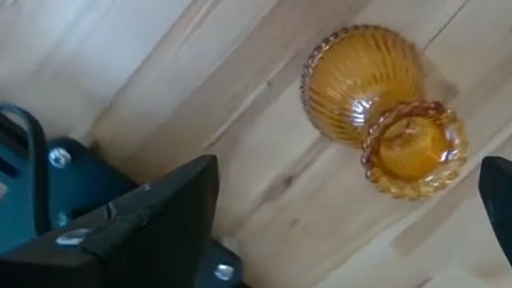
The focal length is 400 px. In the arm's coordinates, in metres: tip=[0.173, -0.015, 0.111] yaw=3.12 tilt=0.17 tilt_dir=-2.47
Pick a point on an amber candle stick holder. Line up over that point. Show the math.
Amber candle stick holder: pixel (406, 137)
Going straight down, the gripper lands at: (305, 97)
Offset right in the picture ≈ 0.029 m
Offset up in the picture ≈ 0.000 m
Picture right, in the arm's axes = (cos(yaw), sin(yaw)) = (cos(3.12), sin(3.12)) = (-1.000, 0.022)
Picture up, in the arm's axes = (-sin(yaw), cos(yaw)) = (-0.022, -1.000)
Move = offset right · picture right + offset up · picture up = 0.029 · (-1.000, 0.022) + 0.000 · (-0.022, -1.000) = (-0.029, 0.001) m
Goal = tip + move = (0.173, -0.015) + (-0.029, 0.001) = (0.144, -0.014) m
Distance to move = √((-0.029)² + 0.001²) = 0.029 m
Lined up before moving (within 0.02 m)? 0.029 ≥ 0.02, so no
